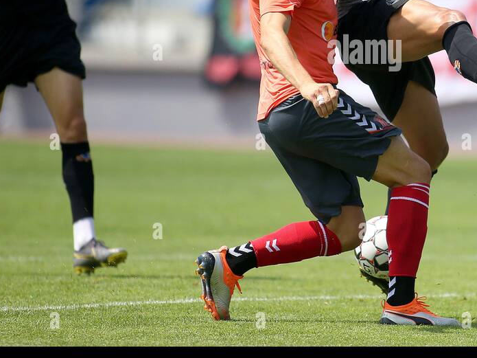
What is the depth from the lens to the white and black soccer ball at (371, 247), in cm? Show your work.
Edge pixels: (373, 216), (377, 278)
Physical size across the line of sight ≈ 33.2 cm
Size in pixels = √((377 − 373)² + (278 − 216)²) = 62 px
Focal length ≈ 1210 px
Distance from the camera = focal length × physical size ÷ size in pixels = 1210 × 33.2 ÷ 62 = 647.9 cm
